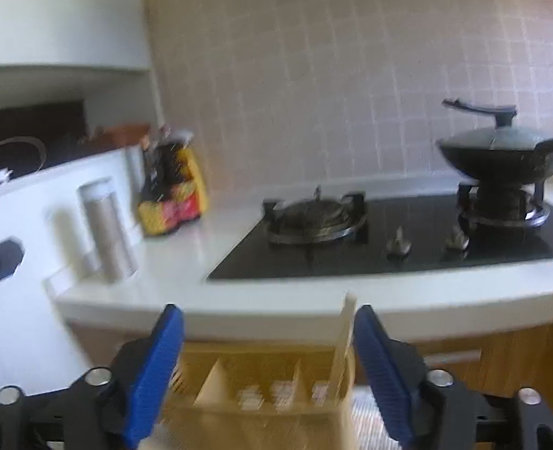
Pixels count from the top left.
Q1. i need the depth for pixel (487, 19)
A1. 66.4 centimeters

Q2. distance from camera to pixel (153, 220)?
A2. 82.4 centimeters

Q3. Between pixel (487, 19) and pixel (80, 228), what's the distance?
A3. 121.6 centimeters

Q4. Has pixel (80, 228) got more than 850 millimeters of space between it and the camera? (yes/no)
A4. no

